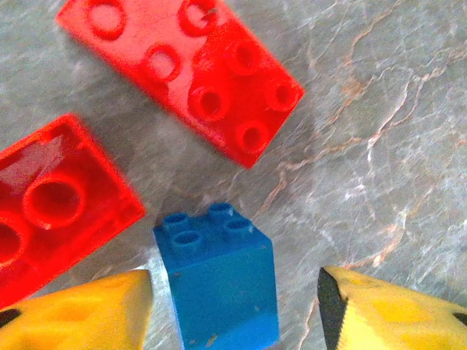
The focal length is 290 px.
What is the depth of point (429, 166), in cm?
15.1
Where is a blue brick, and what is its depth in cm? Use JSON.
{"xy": [219, 281], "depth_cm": 8.1}
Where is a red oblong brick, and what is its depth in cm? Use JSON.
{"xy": [182, 73], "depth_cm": 7.5}
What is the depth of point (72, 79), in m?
0.083
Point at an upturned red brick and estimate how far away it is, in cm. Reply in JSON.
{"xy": [51, 204], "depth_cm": 7.5}
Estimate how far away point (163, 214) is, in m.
0.103
